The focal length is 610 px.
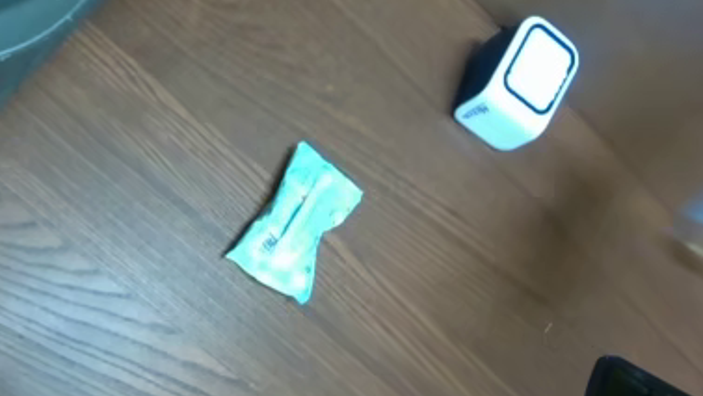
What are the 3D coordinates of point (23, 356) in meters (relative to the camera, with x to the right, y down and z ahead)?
(-0.243, 0.118, 0.420)

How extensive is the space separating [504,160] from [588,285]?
0.188 meters

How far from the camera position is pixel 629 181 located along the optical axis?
869 millimetres

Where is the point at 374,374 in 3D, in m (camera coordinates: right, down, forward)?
(0.019, 0.168, 0.589)

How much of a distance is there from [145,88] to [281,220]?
0.560ft

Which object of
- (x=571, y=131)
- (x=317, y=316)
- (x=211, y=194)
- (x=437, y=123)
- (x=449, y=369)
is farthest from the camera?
(x=571, y=131)

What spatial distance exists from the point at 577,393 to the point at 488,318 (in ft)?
2.005

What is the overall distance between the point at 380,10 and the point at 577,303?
0.417 m

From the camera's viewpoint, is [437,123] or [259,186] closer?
[259,186]

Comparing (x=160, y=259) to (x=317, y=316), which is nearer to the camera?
(x=160, y=259)

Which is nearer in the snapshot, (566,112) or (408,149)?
(408,149)

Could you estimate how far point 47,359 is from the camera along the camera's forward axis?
0.429 metres

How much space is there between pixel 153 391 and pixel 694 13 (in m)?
0.654

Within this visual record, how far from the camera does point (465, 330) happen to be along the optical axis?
26.05 inches

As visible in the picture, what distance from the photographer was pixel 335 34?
63.8 centimetres

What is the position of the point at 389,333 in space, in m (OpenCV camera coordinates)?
(0.034, 0.132, 0.607)

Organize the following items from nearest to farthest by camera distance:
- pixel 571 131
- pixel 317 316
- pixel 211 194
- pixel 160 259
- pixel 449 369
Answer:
pixel 160 259 < pixel 211 194 < pixel 317 316 < pixel 449 369 < pixel 571 131

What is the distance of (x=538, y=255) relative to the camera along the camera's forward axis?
744mm

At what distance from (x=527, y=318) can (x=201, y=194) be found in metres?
0.402

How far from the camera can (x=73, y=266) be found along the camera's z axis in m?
0.450

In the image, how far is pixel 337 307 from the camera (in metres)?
0.578

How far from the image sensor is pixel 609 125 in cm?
84.1

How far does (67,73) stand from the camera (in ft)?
1.548
